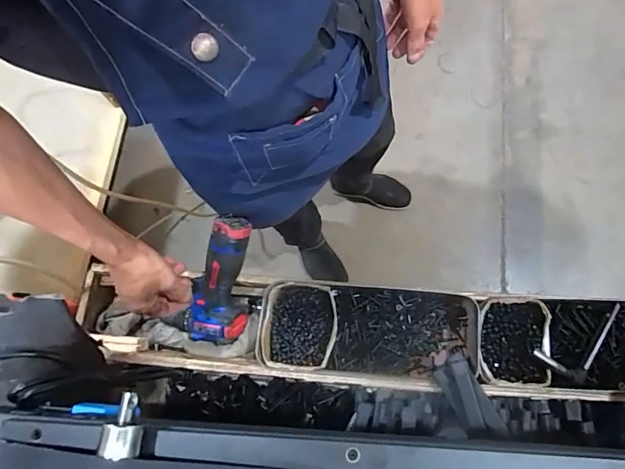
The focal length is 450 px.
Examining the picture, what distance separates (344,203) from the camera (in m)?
1.366

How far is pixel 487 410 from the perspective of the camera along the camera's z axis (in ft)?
1.867

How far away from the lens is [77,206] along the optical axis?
0.503 m

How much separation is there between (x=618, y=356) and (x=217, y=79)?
0.659 metres

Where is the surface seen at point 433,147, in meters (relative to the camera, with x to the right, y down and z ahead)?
(0.375, -0.268, 1.358)

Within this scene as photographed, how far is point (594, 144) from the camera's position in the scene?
55.01 inches

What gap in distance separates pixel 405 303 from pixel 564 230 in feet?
2.890

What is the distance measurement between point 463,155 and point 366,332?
86.2 cm

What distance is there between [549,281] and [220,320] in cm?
98.7

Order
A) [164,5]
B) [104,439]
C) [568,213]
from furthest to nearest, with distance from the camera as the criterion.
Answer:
[568,213] > [104,439] > [164,5]

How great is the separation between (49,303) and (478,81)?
4.458 ft

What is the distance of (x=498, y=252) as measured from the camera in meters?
1.284

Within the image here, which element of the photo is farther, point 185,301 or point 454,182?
point 454,182

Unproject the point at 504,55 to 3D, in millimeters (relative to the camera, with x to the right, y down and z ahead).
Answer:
(637, -593, 1433)

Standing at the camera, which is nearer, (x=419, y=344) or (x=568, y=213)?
(x=419, y=344)

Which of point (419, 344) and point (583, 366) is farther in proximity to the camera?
point (419, 344)

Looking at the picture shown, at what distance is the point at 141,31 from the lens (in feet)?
0.757

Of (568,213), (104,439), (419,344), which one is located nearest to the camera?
(104,439)

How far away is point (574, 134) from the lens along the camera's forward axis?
4.591ft

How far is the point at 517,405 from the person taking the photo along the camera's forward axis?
0.620 meters

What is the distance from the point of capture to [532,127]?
1.358 m

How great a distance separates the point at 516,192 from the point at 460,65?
46.4cm

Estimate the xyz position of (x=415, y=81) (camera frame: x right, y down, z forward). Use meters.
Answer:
(0.334, -0.488, 1.417)
